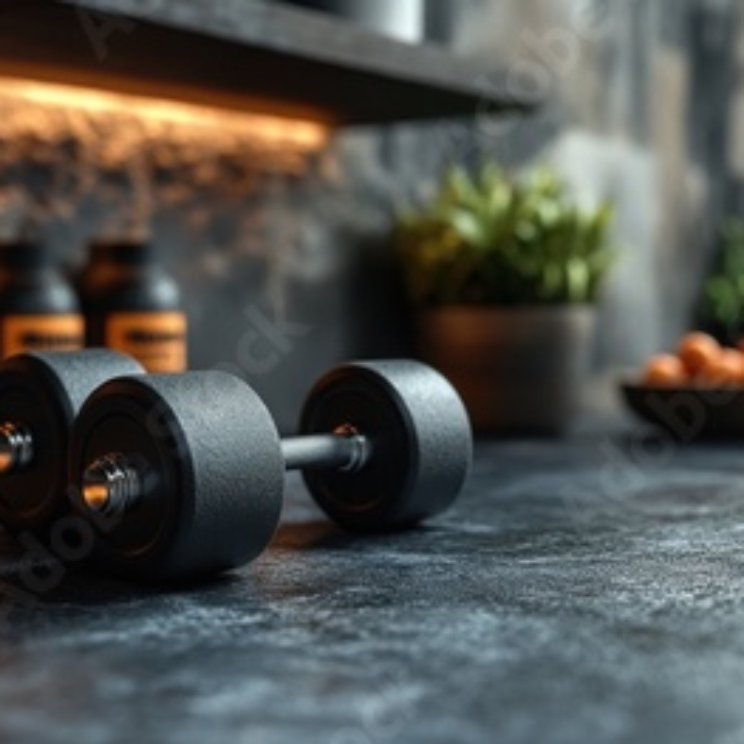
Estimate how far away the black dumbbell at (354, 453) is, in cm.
83.3
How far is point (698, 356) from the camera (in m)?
1.998
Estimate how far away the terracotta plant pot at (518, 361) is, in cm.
198.2
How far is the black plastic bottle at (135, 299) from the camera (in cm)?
164.7
